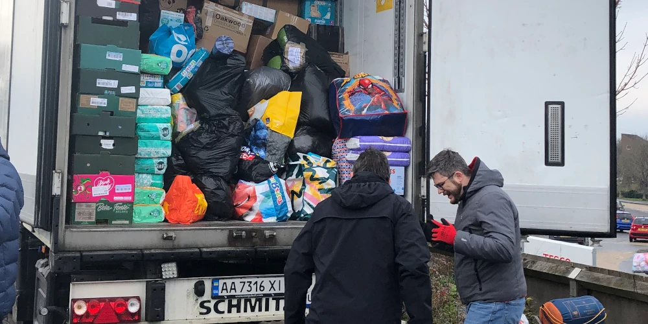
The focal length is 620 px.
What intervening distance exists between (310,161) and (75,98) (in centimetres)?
158

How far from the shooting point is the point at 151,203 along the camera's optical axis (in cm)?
383

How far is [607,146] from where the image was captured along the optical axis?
11.0ft

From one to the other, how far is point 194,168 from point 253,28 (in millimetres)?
1502

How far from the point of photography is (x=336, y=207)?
8.32ft

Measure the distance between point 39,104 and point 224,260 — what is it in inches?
49.7

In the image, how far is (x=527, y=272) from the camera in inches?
215

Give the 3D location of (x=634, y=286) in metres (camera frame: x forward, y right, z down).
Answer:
(4.42, 2.21, 0.88)

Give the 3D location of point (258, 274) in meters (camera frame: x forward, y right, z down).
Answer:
(3.47, -0.37, 0.63)

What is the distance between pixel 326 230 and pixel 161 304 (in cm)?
115

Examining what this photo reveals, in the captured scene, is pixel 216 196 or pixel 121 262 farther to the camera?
pixel 216 196

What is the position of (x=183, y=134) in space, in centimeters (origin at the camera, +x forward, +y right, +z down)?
(429, -97, -19)

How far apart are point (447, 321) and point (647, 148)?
45.6 meters

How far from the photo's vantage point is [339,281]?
246 cm

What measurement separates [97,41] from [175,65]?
97cm

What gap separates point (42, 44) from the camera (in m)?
3.24

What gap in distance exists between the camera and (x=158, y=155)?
3945mm

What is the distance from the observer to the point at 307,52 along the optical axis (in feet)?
15.7

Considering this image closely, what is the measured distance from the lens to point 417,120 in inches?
158

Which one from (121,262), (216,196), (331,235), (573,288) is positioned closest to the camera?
(331,235)

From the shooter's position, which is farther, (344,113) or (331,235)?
(344,113)

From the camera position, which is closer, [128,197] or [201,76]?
[128,197]

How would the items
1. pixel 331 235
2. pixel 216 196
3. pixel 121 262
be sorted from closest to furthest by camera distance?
pixel 331 235 < pixel 121 262 < pixel 216 196
